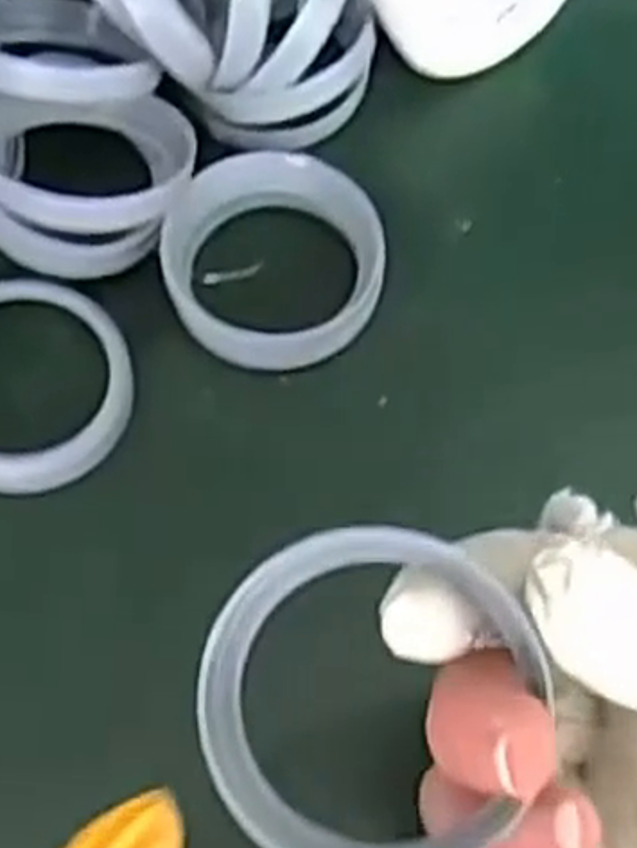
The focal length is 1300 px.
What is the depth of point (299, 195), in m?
0.347
